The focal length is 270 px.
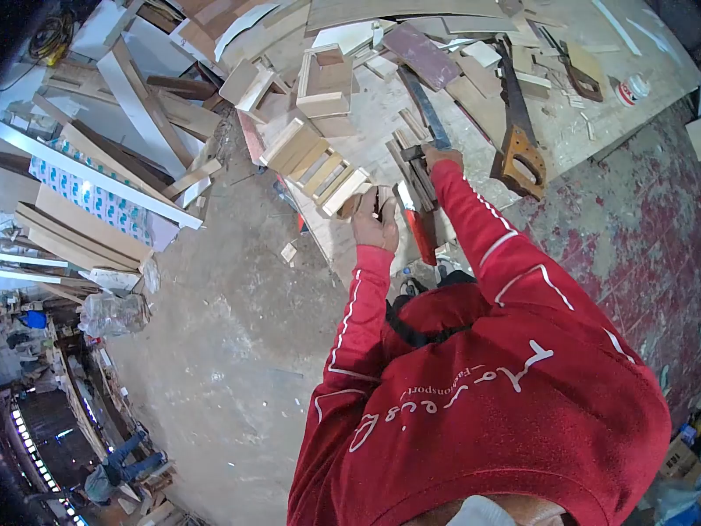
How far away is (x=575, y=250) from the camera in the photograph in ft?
3.170

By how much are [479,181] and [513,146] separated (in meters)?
0.118

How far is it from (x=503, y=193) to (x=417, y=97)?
300mm

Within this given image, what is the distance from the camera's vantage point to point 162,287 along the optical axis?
5.954ft

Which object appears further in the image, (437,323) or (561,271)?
(437,323)

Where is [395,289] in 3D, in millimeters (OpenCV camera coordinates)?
(219, 126, 1297)

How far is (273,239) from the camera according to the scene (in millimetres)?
1521

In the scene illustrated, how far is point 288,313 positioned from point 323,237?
3.210ft

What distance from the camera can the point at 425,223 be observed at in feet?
1.866

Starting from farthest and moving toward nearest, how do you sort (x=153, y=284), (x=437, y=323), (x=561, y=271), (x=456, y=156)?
1. (x=153, y=284)
2. (x=456, y=156)
3. (x=437, y=323)
4. (x=561, y=271)

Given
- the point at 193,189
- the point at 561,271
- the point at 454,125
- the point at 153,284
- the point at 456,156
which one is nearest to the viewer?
the point at 561,271

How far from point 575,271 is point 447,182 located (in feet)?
3.530

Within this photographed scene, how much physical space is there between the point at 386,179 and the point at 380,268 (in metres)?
0.259

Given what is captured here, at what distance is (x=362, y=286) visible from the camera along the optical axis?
41.7 centimetres

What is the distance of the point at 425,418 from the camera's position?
0.209m

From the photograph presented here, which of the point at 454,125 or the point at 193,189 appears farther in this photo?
the point at 193,189

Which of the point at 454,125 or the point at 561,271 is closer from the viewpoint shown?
the point at 561,271

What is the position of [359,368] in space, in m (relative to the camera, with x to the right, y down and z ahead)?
(0.012, 0.153, 0.371)

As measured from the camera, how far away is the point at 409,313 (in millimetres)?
514

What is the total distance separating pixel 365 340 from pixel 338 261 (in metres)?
0.272

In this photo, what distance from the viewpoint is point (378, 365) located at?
0.372m

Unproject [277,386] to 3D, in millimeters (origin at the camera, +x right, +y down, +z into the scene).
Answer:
(-479, 780, 1551)

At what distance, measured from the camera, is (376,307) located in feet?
1.368
